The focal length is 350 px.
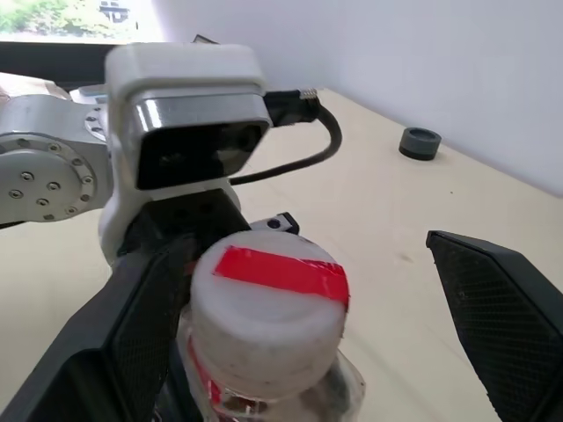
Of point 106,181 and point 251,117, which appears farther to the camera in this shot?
point 106,181

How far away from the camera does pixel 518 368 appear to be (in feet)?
0.21

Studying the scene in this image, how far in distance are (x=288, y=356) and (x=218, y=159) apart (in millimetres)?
77

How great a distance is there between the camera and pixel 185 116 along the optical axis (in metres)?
0.10

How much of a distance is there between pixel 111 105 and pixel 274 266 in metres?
0.07

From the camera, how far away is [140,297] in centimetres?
6.7

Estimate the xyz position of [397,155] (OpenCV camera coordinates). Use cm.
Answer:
(21.0, -10.1, 60.9)

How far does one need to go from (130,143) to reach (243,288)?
57 mm

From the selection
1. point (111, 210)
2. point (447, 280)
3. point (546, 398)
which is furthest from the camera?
point (111, 210)

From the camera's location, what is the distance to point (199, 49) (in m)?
0.11

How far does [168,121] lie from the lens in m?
0.10

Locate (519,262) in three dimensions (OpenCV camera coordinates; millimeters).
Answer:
(52, 11, 74)

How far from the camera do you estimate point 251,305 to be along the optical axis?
0.08 meters

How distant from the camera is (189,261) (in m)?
0.09

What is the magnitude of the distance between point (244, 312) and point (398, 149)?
61.6 cm

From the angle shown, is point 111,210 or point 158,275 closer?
point 158,275

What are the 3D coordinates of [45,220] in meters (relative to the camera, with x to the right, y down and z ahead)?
(-0.138, 0.005, 0.204)

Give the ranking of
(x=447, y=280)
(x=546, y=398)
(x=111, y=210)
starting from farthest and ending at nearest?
(x=111, y=210)
(x=447, y=280)
(x=546, y=398)

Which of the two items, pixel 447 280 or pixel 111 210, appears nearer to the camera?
pixel 447 280

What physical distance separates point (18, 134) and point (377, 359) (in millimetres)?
283

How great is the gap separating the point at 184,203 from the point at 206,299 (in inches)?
2.92

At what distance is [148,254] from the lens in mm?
79

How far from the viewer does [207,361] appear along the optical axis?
87mm
